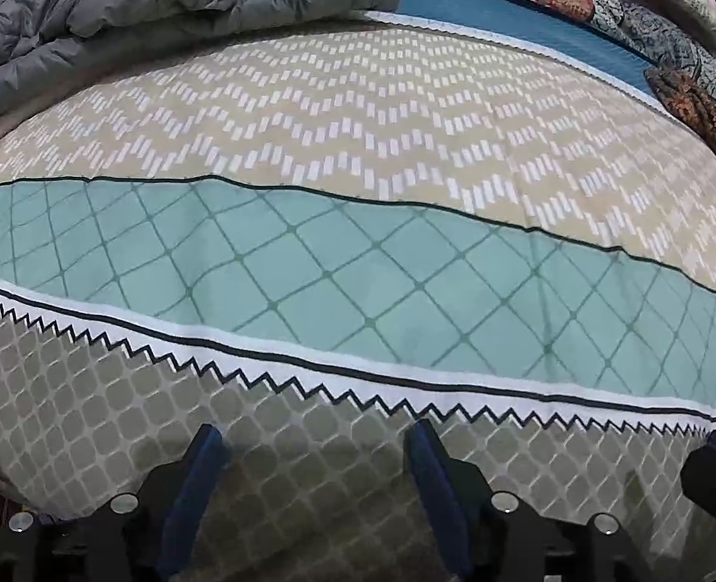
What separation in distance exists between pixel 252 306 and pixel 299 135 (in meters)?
0.096

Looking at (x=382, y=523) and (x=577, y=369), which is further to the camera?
(x=577, y=369)

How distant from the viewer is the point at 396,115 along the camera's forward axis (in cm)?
18.5

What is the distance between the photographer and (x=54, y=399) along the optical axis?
0.091 meters

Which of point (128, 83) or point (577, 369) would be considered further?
point (128, 83)

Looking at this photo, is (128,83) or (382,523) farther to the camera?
(128,83)

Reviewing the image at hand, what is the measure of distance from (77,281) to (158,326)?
0.047 m

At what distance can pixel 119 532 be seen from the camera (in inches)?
2.02

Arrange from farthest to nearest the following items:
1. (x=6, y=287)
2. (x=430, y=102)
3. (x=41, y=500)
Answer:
1. (x=430, y=102)
2. (x=6, y=287)
3. (x=41, y=500)

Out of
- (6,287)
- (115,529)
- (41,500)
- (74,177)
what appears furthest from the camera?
(74,177)

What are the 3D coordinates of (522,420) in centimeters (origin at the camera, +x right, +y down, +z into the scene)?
(5.4, 4.0, 10.6)

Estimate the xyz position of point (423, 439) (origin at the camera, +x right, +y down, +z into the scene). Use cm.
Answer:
(1.9, 4.0, 9.4)

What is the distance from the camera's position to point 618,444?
0.103 m

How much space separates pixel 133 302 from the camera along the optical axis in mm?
114

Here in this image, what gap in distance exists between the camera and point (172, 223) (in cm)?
13.4

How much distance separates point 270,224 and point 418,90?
14.4cm

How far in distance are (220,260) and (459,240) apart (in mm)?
90

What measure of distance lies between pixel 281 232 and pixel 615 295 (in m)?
0.143

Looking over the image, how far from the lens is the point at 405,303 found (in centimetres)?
12.4

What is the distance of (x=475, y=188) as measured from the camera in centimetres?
15.8

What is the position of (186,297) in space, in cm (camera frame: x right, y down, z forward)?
(-5.8, 0.1, 11.8)

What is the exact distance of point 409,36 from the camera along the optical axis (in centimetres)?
26.5

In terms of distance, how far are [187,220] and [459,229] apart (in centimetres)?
10.8
